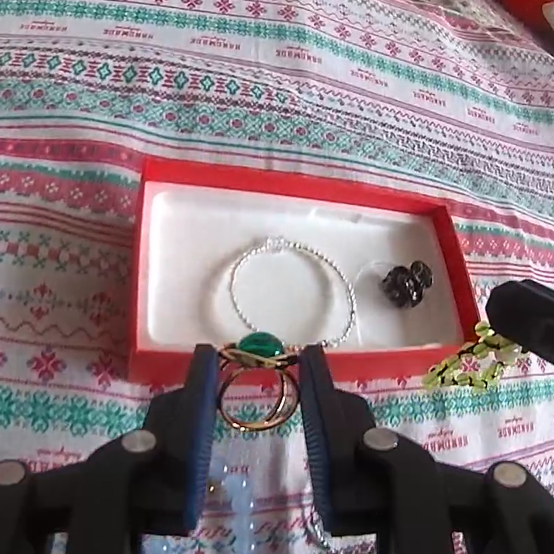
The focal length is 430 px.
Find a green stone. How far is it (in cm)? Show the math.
Position in the image: (260, 343)
Edges: (236, 345), (283, 345)
Size in pixels = 283 - 236 = 47 px
Physical size ~ 1.4 cm
Distance from the camera = focal length * physical size / size in pixels = 430 * 1.4 / 47 = 12.8 cm
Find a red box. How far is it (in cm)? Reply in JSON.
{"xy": [151, 365], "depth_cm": 17.0}
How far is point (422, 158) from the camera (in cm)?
33.9
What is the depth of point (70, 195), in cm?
22.6
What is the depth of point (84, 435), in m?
0.168
